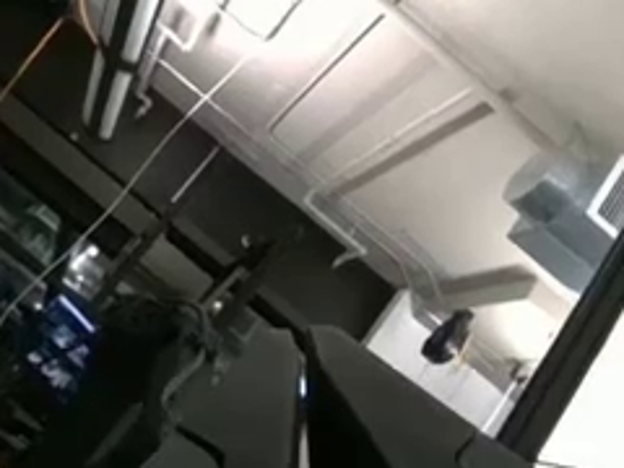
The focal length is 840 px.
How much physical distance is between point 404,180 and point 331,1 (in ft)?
4.41

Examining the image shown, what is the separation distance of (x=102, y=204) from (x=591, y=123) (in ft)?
9.65

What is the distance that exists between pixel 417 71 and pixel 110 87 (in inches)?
56.14

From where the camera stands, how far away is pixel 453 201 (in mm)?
4641

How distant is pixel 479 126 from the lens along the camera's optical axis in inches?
154.10

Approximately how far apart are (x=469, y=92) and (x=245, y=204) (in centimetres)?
219.1

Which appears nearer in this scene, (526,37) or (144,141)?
(526,37)

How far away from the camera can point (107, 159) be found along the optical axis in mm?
5194

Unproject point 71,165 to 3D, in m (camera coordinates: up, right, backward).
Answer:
(0.425, -1.487, -5.078)

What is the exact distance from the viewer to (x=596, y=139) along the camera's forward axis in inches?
137.87

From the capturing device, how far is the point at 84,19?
5.08m

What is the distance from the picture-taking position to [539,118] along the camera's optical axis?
3617 mm

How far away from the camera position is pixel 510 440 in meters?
0.86

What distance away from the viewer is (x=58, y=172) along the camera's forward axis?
16.508 feet

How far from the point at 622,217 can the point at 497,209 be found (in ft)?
3.54

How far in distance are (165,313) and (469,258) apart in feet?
14.83

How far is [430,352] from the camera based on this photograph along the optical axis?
5.47 m

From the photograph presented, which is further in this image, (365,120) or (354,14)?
(365,120)

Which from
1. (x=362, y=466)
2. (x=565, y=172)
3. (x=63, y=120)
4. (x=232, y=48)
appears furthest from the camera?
(x=63, y=120)

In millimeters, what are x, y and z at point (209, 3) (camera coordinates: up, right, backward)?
(1185, -534, -4289)

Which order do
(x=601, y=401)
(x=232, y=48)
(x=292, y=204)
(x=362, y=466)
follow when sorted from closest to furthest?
(x=362, y=466) → (x=601, y=401) → (x=232, y=48) → (x=292, y=204)

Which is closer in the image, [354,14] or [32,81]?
[354,14]

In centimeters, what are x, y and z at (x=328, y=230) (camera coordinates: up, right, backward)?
(2.8, 10.0, -565.4)
